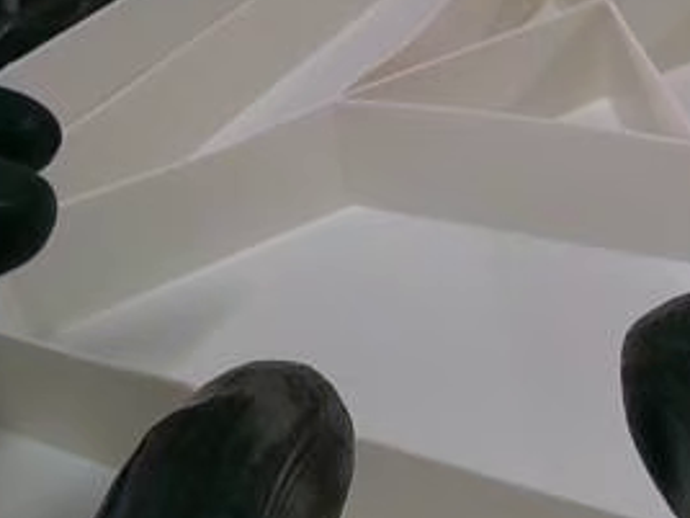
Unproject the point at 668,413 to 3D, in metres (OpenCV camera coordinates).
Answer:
(0.028, 0.014, 0.090)

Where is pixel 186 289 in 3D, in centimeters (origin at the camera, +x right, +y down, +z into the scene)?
(-4.0, 0.8, 26.6)

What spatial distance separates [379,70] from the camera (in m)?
0.30

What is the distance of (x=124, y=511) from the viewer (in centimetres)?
7.1

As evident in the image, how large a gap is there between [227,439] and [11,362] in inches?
6.01

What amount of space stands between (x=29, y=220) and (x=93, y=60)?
20.4 cm

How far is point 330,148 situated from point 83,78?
0.10 meters

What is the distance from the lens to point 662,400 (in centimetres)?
9.1

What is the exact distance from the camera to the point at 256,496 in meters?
0.07

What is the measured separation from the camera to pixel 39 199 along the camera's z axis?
0.498 feet

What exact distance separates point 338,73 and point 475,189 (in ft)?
0.37

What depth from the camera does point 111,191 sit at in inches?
10.31

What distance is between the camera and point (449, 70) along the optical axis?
0.30 m

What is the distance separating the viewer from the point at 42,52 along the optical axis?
32.9cm

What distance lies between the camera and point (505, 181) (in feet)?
0.86

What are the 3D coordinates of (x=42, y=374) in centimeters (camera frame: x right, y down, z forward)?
(-6.2, 2.4, 21.6)
